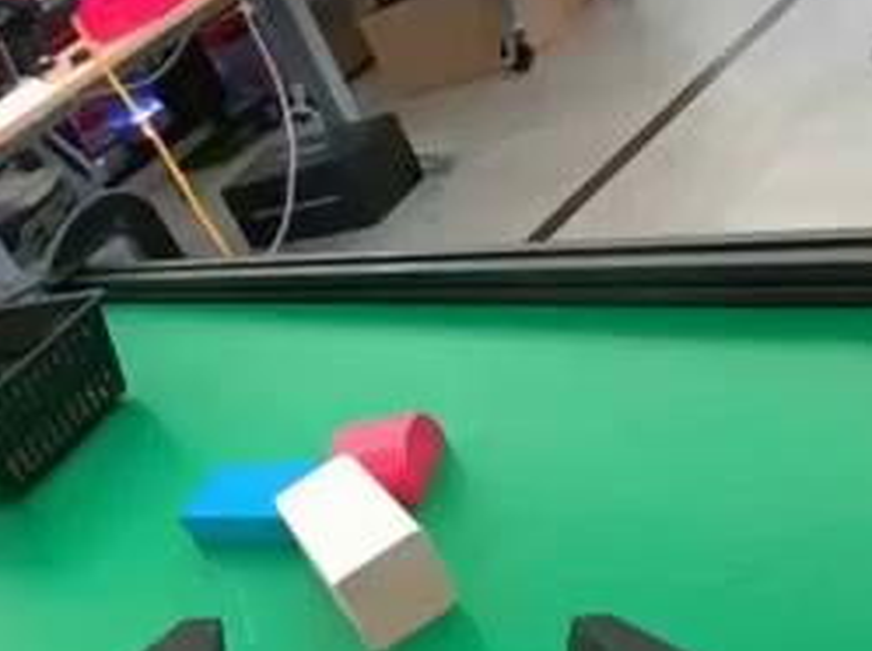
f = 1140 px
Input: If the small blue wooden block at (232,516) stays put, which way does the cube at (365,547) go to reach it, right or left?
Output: left
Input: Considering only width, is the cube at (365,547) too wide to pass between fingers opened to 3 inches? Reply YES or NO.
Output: NO
